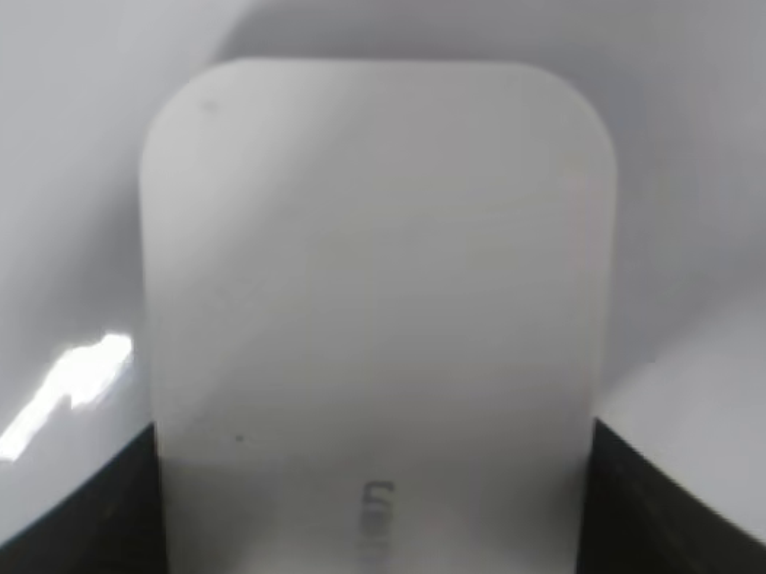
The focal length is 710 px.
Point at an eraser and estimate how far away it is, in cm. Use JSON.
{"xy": [376, 252], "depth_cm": 9.5}
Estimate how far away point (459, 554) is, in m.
0.11
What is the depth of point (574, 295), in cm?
9.7
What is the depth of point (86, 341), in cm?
14.3
